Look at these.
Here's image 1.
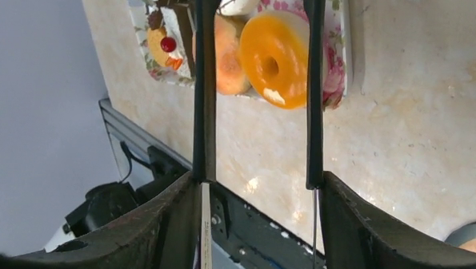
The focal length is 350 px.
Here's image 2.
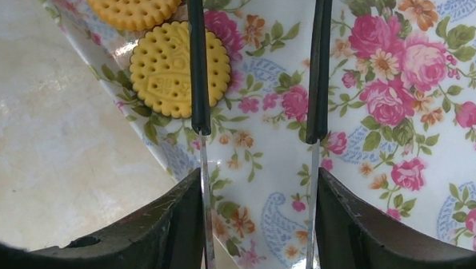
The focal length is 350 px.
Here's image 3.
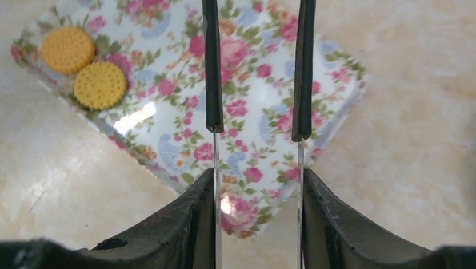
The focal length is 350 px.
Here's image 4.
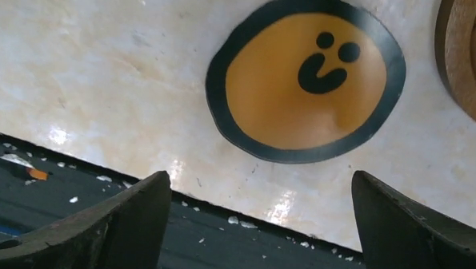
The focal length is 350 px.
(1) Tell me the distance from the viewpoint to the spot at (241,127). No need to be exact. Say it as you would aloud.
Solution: one hundred seventy-five millimetres
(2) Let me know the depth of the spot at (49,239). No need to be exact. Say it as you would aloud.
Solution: eighty millimetres
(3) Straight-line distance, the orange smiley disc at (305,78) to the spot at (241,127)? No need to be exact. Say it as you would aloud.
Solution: forty-one millimetres
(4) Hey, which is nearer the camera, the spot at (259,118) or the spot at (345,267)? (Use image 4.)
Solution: the spot at (259,118)
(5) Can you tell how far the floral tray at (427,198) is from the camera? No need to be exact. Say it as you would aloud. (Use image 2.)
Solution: one hundred eighty millimetres
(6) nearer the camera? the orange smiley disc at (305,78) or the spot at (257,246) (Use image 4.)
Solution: the orange smiley disc at (305,78)
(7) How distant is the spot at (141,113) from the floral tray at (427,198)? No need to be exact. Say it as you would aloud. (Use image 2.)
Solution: one hundred fifty-seven millimetres
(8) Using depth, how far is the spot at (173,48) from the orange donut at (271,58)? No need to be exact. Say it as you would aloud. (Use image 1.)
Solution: one hundred twelve millimetres
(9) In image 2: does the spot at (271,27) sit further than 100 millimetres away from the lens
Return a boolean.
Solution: true
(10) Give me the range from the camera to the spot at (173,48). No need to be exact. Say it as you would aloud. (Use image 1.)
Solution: three hundred ten millimetres
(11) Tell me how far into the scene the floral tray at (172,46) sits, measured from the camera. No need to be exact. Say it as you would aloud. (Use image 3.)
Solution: three hundred sixty-one millimetres
